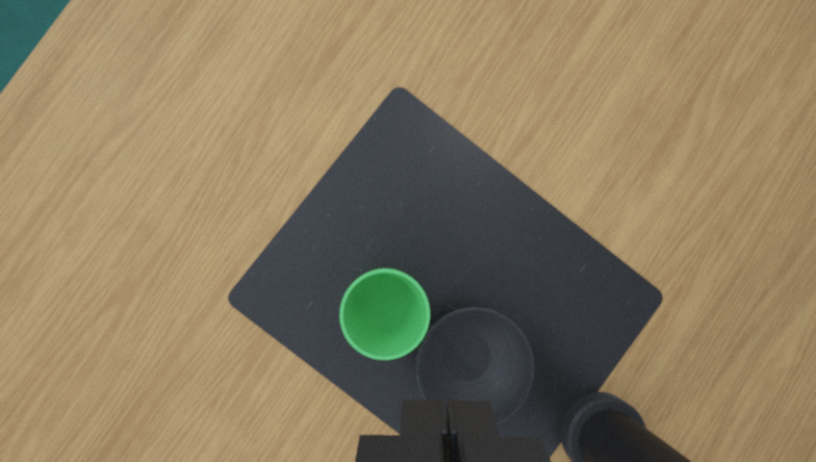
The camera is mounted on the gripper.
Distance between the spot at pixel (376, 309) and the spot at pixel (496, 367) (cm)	14.6
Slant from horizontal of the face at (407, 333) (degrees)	80
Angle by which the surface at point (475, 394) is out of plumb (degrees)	54
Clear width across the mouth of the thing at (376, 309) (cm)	7.7
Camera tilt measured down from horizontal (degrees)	86
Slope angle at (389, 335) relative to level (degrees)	73
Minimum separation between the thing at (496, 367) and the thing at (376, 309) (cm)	0.9
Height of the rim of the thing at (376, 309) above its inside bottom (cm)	7.0
